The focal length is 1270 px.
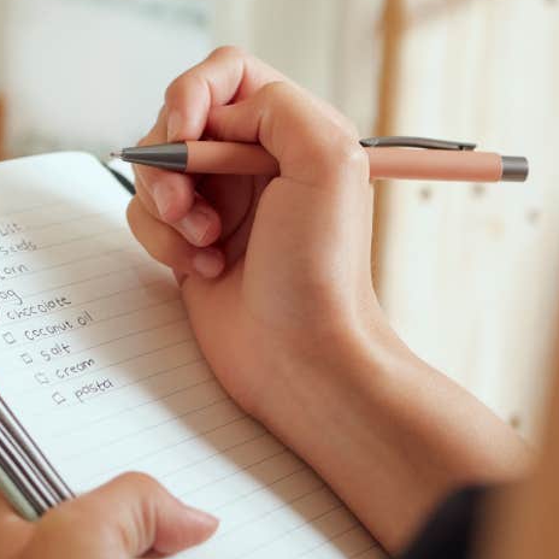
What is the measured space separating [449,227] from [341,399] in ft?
1.73

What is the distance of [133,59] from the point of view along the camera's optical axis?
91 cm

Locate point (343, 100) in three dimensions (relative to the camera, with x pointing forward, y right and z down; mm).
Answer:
(1012, 52, -144)

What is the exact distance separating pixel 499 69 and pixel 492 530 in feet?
2.30

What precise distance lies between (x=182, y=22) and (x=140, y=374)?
0.44m

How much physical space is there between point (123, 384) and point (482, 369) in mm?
610

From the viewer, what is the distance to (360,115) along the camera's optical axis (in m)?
1.01

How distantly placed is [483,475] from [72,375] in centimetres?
17

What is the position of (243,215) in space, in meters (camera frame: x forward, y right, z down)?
(0.61, -0.02, -0.03)

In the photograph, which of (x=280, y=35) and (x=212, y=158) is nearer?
(x=212, y=158)

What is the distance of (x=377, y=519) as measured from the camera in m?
0.52

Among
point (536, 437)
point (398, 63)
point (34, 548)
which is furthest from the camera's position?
point (398, 63)

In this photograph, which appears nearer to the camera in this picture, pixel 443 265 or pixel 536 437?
pixel 536 437

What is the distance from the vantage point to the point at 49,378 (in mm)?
507

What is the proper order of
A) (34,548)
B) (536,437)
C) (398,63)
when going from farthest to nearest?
(398,63) > (34,548) > (536,437)

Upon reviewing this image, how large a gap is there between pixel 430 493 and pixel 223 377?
4.3 inches

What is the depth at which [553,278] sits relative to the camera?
3.61 ft

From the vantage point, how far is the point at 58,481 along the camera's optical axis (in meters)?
0.47

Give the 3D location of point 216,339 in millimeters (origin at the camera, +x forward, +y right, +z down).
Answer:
(574, -29, 27)

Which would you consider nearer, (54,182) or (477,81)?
(54,182)

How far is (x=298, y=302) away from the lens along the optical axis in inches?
21.9

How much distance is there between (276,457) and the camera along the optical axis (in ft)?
1.79

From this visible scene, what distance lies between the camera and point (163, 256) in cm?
58
